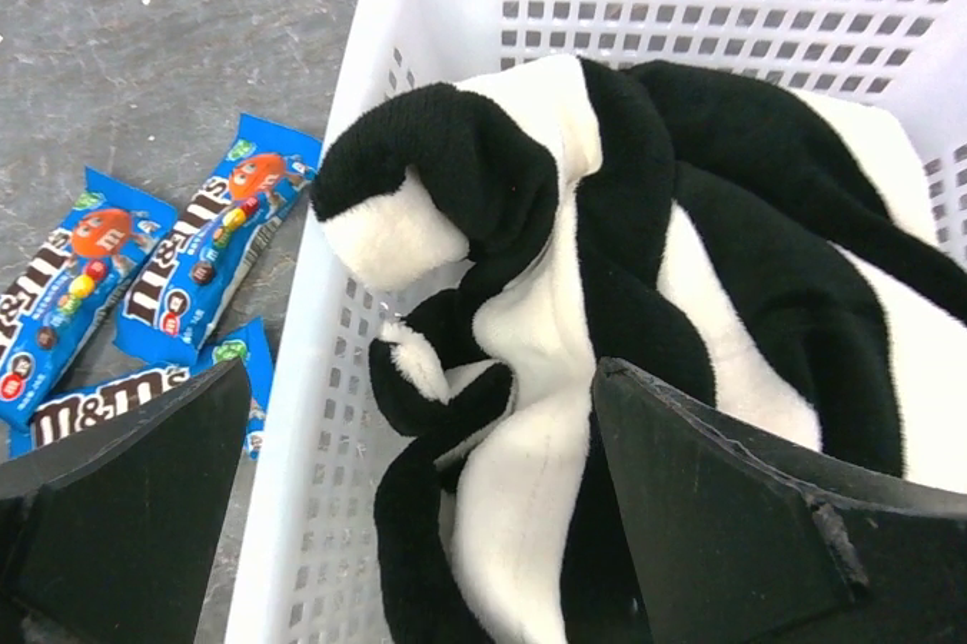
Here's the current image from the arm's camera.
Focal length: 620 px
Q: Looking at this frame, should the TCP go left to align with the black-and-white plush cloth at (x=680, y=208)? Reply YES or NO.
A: NO
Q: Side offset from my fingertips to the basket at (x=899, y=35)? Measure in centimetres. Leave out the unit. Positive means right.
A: 17.0
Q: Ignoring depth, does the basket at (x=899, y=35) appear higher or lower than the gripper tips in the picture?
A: higher
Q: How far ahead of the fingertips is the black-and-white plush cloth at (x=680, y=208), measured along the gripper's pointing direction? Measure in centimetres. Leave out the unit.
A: 7.6
